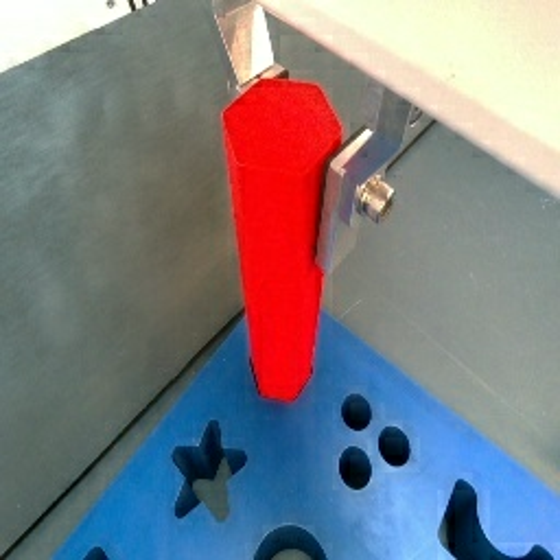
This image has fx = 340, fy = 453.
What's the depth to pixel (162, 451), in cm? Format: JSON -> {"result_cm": 21.1}
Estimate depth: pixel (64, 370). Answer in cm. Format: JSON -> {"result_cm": 24.5}
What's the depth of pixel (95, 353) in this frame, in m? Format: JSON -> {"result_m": 0.255}
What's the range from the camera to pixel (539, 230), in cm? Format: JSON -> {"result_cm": 35.3}
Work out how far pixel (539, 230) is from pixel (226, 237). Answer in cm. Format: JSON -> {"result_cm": 32.2}
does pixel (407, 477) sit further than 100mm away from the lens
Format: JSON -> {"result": true}
